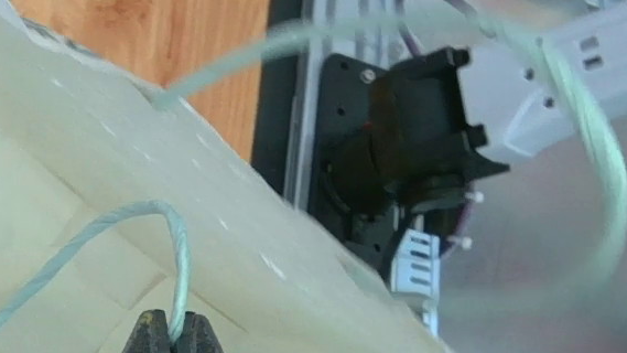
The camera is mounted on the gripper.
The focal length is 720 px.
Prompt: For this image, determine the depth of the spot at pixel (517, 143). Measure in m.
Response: ~0.413 metres.

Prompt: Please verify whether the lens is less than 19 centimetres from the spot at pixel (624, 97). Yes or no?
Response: No.

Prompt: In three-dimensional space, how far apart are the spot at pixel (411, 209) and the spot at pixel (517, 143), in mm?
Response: ~77 millimetres.

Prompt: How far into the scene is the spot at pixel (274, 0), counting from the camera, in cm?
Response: ~59.4 centimetres.

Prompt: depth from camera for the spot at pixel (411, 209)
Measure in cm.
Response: ~45.9 centimetres.

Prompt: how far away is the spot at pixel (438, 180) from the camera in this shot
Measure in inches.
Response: ~17.5 inches.

